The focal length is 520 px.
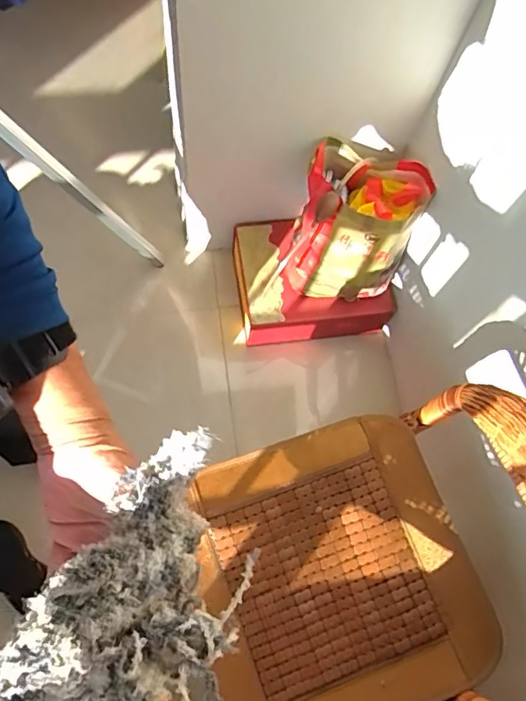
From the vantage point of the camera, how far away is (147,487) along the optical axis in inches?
14.46

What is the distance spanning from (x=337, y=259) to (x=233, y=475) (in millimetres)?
543

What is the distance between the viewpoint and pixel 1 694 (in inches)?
10.67

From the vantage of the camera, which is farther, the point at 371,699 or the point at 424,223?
the point at 424,223

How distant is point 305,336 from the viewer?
4.337 feet

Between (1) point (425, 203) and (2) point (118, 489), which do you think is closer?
(2) point (118, 489)

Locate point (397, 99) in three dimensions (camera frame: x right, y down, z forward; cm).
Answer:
(26.4, -49.4, 108.5)

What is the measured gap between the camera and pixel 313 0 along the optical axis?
105.8 cm

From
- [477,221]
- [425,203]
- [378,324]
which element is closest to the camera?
[477,221]

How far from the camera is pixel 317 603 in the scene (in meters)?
0.784

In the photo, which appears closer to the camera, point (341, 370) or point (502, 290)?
point (502, 290)

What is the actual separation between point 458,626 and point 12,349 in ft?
2.474

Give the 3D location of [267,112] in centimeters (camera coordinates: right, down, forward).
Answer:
(0.8, -60.2, 137.3)

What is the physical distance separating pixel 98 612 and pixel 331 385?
1397mm

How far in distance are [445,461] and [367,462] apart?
27.6cm

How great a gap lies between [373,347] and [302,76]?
2.217ft

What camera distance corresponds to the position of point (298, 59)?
119.7 cm

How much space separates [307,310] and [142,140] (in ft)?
2.469

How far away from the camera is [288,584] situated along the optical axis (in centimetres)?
78.8

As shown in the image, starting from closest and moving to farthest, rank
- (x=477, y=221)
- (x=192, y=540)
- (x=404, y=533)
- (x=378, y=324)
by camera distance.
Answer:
1. (x=192, y=540)
2. (x=404, y=533)
3. (x=477, y=221)
4. (x=378, y=324)

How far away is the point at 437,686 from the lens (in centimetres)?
74.5

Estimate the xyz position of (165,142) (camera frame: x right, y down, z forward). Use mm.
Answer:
(-286, -599, 1546)

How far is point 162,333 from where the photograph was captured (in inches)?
56.25
